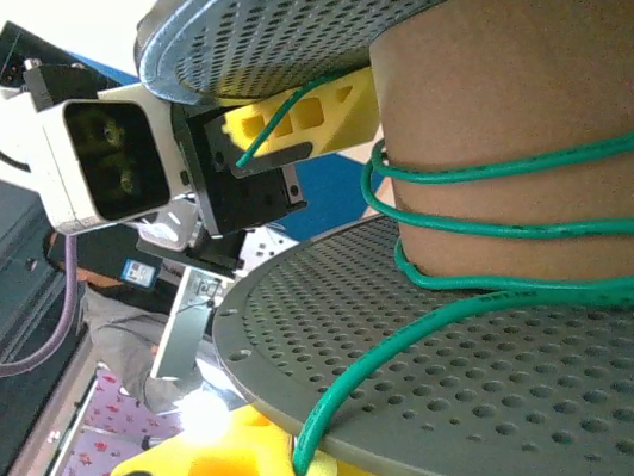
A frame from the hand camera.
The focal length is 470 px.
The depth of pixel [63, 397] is 497.9 cm.
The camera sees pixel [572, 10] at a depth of 7.9 cm.
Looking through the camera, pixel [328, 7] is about 8.4 cm away.
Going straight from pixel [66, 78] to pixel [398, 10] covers 11.8 cm.
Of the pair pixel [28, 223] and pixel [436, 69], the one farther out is pixel [28, 223].
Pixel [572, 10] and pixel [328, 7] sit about 4.0 cm from each other.
